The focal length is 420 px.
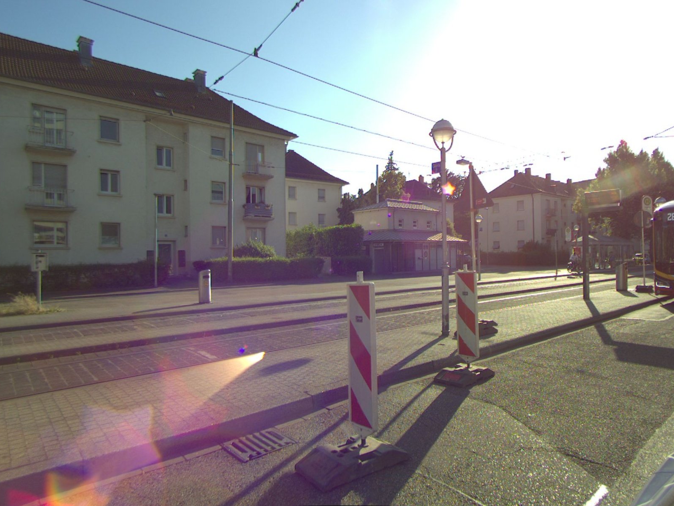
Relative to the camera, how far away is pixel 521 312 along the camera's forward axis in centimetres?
970

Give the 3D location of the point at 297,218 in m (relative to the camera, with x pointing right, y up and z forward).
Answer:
(-4.62, 3.88, 48.69)

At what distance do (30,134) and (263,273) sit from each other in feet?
44.7

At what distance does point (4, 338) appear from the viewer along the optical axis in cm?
854

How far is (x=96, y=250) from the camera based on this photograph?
23.4 m

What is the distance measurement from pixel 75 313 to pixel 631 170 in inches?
2216

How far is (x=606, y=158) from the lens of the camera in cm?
5158

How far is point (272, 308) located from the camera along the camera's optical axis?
1257cm

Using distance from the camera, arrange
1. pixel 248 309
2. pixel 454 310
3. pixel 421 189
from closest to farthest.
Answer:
pixel 454 310, pixel 248 309, pixel 421 189

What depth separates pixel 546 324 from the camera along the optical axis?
8.02 meters

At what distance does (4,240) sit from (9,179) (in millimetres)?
2947

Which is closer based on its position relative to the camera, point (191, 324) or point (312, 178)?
point (191, 324)

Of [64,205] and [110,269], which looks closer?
[110,269]

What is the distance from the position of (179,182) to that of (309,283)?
1147 centimetres

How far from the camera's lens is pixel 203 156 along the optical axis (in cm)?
2736

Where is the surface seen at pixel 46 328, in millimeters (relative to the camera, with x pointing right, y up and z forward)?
(-6618, -1661, 9701)

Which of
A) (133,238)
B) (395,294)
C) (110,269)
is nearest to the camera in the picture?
(395,294)

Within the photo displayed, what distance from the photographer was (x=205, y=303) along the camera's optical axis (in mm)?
13309

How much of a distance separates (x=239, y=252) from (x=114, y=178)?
8.05 m

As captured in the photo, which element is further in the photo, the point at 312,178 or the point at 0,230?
the point at 312,178

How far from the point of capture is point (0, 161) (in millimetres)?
20809

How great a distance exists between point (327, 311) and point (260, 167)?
21151 millimetres

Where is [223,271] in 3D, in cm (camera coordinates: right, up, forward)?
(-642, -101, 2390)
